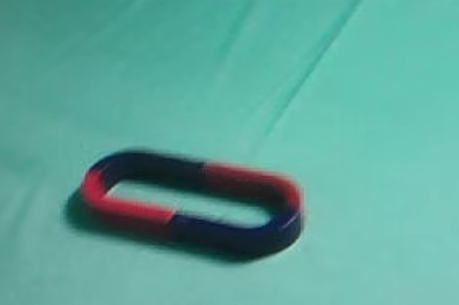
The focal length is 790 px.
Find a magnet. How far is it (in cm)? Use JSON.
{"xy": [241, 231], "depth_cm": 50.6}
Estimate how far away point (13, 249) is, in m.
0.528
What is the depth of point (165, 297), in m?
0.489
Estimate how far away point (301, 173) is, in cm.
55.9
